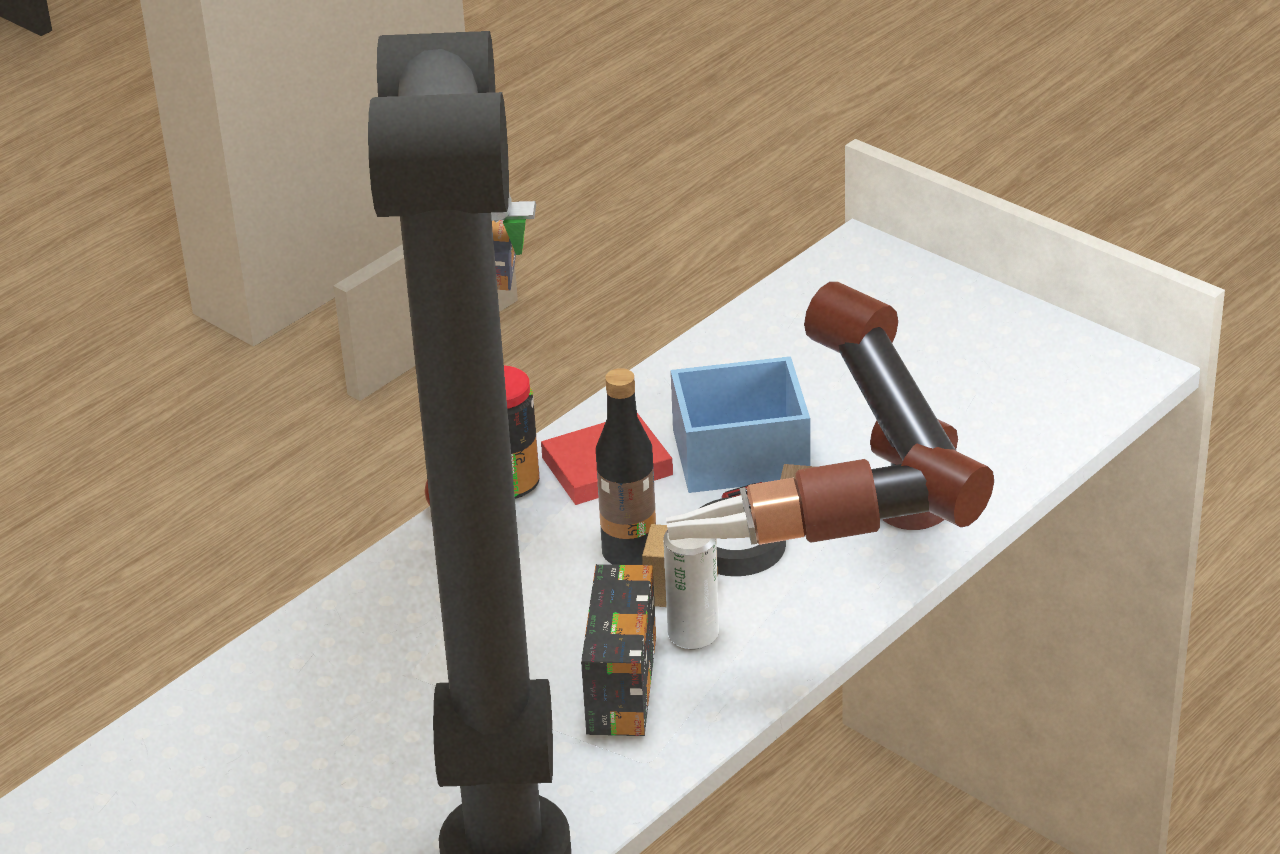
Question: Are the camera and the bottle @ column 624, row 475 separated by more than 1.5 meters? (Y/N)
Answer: Y

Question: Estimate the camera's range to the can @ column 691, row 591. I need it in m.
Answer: 2.80

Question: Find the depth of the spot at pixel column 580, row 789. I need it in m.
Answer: 2.69

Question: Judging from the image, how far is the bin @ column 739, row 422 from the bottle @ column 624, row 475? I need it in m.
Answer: 0.19

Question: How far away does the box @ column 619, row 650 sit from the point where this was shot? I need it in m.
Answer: 2.70

